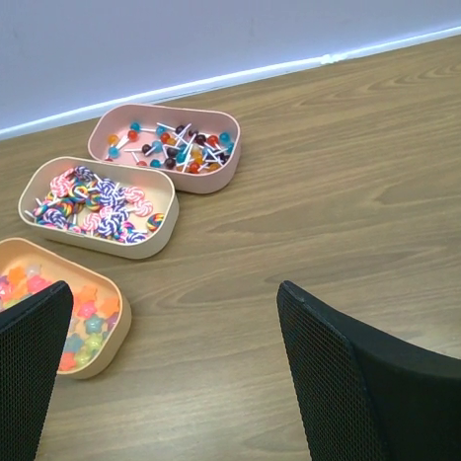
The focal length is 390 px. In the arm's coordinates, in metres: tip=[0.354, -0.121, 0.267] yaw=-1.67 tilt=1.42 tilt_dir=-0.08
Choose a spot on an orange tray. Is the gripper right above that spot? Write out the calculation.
Orange tray: pixel (113, 341)
Where the gripper would land: (226, 398)
Gap right in the image ≈ -0.104 m
Gap up in the image ≈ 0.050 m
Image right, in the arm's axes = (cos(yaw), sin(yaw)) = (cos(-1.67), sin(-1.67)) = (-0.099, -0.995)
Image up, in the arm's axes = (-sin(yaw), cos(yaw)) = (0.995, -0.099)
Move = gap right * image right + gap up * image up = -0.104 * (-0.099, -0.995) + 0.050 * (0.995, -0.099) = (0.060, 0.099) m
Goal = tip + move = (0.354, -0.121) + (0.060, 0.099) = (0.414, -0.022) m
Length of the move = sqrt(0.060^2 + 0.099^2) = 0.116 m
Lined up (within 0.02 m)? 0.116 >= 0.02, so no
